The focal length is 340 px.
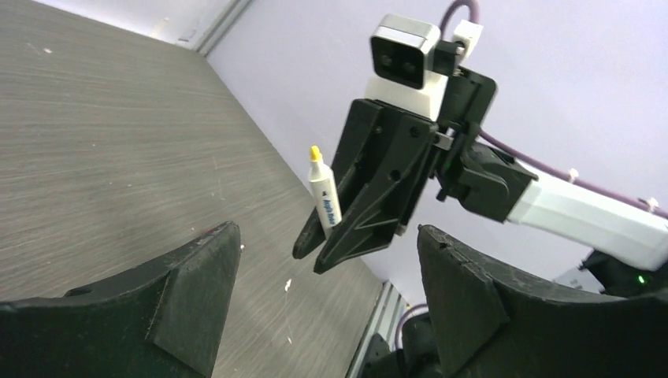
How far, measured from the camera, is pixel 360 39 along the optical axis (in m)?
0.735

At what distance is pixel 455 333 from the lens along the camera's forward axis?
0.336 feet

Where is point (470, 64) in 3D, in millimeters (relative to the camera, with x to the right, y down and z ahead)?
(272, -251, 673)

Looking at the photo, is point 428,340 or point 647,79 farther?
point 647,79

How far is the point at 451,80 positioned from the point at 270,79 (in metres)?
0.602

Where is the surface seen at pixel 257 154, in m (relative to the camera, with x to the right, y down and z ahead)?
(-0.160, -0.077, 0.718)

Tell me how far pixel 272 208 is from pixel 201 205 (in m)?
0.159

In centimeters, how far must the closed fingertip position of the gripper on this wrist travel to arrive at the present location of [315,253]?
49.0

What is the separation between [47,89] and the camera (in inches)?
15.95

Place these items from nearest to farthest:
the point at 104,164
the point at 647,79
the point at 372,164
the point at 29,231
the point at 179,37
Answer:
the point at 372,164
the point at 29,231
the point at 104,164
the point at 647,79
the point at 179,37

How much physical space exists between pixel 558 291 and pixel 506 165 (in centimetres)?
27.5

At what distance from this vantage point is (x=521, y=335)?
6.7 cm

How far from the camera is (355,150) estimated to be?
0.242m

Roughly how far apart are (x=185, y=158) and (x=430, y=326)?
1.434 feet

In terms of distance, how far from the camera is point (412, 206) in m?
0.269

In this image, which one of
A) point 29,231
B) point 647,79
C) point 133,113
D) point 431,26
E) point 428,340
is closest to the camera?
point 431,26

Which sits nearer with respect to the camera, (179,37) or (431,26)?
(431,26)

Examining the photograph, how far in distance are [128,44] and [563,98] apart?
0.809 metres

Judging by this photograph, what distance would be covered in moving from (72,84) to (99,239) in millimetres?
239

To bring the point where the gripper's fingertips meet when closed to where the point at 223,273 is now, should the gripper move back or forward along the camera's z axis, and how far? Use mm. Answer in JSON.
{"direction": "back", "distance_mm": 25}

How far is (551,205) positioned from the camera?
1.098 feet

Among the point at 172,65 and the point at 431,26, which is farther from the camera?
the point at 172,65

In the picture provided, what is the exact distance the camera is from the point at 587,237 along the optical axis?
35.2 cm

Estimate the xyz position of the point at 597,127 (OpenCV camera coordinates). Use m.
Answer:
(0.490, -0.118, 0.625)

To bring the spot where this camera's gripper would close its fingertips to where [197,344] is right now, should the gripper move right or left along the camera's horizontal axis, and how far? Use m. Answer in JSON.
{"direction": "left", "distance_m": 0.038}

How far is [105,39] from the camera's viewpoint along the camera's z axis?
0.561 meters

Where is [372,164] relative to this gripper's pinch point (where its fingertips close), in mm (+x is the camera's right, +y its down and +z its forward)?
(31, -38, 104)
